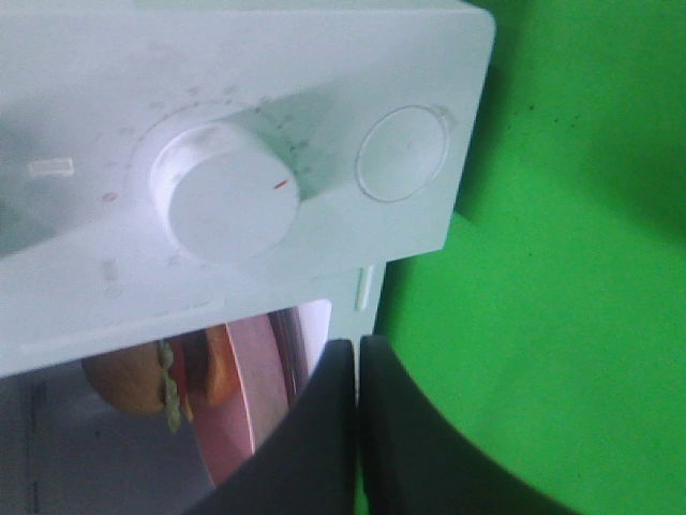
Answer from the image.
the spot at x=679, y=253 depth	15 cm
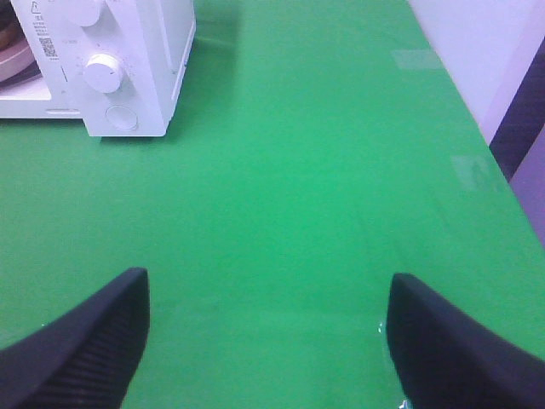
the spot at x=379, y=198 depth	46 cm
